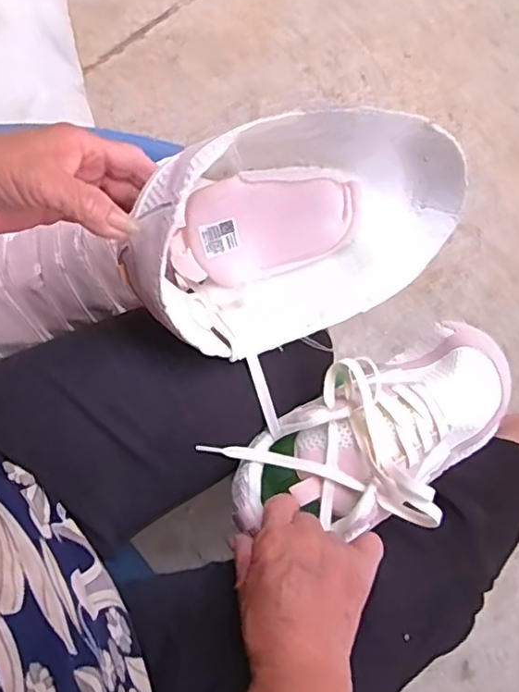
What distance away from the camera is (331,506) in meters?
0.415

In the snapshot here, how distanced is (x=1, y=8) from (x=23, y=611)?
36.99 inches

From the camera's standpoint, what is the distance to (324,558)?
0.351m

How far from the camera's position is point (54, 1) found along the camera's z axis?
0.889 metres

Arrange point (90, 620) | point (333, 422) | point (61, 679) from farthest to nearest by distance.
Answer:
point (333, 422)
point (90, 620)
point (61, 679)

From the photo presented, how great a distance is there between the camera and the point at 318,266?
1.377 feet

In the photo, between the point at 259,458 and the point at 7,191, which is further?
the point at 259,458

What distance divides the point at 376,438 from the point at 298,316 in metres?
0.102

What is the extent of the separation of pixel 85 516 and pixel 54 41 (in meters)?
0.788

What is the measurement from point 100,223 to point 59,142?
0.052 meters

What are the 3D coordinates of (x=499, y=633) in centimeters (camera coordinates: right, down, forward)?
(29.5, 35.5, 72.5)

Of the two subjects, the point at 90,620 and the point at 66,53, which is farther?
the point at 66,53

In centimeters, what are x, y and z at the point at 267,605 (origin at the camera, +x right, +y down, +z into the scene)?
(0.5, 15.1, 33.8)

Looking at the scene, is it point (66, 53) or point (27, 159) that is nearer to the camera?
point (27, 159)

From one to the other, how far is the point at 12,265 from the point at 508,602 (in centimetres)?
70.2

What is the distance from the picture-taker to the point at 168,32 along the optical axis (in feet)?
2.941

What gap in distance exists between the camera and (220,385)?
40.3 centimetres

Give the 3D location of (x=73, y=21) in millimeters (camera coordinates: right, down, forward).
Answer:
(-289, -504, 893)

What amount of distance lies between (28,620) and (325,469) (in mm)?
211

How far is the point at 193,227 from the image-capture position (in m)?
0.388

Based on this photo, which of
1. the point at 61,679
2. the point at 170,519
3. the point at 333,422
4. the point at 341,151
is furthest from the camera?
the point at 170,519

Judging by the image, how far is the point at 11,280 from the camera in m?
0.502

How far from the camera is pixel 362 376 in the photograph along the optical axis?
40.5 centimetres
